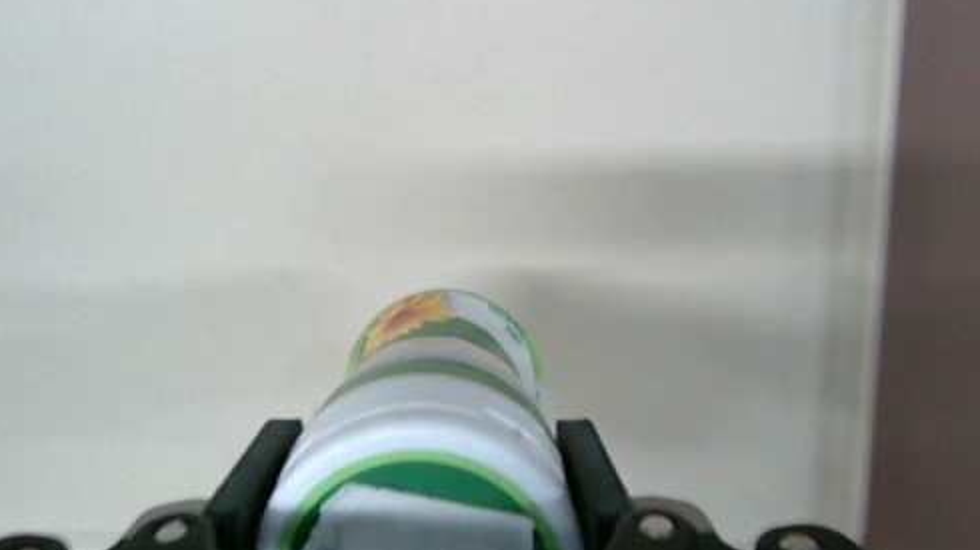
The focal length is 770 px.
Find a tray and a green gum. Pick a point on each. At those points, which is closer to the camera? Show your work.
Tray: pixel (73, 83), depth ≈ 27.7 cm
Green gum: pixel (427, 491), depth ≈ 11.4 cm
Depths: 11.4 < 27.7
Closer: green gum
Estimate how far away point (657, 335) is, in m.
0.283
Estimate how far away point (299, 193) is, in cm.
28.0
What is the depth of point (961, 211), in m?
0.272
